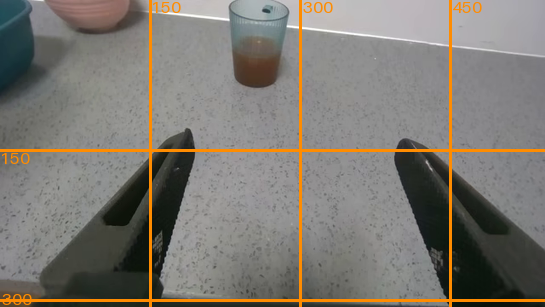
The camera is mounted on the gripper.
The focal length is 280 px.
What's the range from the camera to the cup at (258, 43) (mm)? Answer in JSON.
{"answer_mm": 381}
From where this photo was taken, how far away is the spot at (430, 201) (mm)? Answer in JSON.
{"answer_mm": 95}
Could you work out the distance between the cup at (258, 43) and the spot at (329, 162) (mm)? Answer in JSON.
{"answer_mm": 191}
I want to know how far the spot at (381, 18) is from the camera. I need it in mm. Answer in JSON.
{"answer_mm": 591}
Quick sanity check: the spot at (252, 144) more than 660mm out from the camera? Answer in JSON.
{"answer": false}
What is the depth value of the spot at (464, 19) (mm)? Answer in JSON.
{"answer_mm": 579}
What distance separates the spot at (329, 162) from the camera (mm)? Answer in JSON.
{"answer_mm": 345}
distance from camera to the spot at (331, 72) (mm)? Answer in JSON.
{"answer_mm": 492}
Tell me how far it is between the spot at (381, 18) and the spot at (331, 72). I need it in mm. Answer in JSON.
{"answer_mm": 220}
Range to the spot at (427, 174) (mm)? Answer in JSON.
{"answer_mm": 97}
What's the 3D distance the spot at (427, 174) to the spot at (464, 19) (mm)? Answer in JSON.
{"answer_mm": 669}
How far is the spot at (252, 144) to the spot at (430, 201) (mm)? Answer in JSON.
{"answer_mm": 274}
